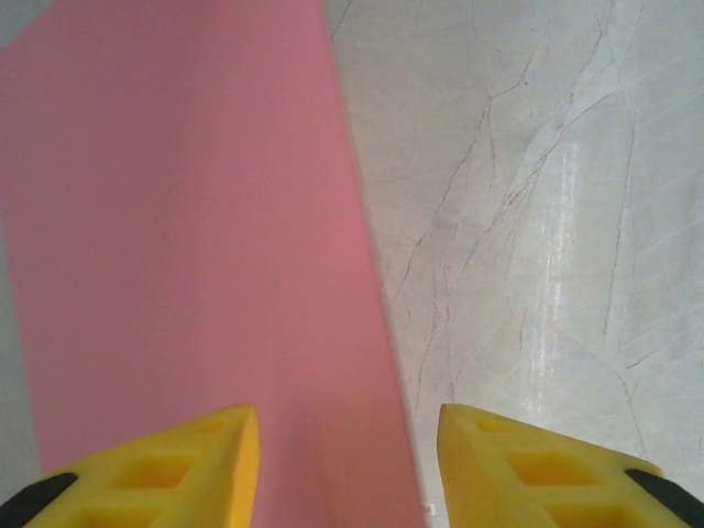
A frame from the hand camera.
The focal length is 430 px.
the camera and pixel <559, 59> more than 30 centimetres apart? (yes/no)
no
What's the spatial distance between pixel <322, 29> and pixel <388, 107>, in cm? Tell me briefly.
The distance separating pixel <322, 29> and pixel <388, 107> is roughly 5.0 centimetres.
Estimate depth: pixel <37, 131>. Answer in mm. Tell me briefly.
Seen from the camera, pixel <37, 131> lies at a depth of 204 millimetres.
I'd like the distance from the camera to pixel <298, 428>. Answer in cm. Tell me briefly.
From the viewpoint of this photo, pixel <298, 428> is 19.4 centimetres away.
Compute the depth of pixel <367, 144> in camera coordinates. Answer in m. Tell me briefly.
Pixel <367, 144> is at a depth of 0.203 metres.
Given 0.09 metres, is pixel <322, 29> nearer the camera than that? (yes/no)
no
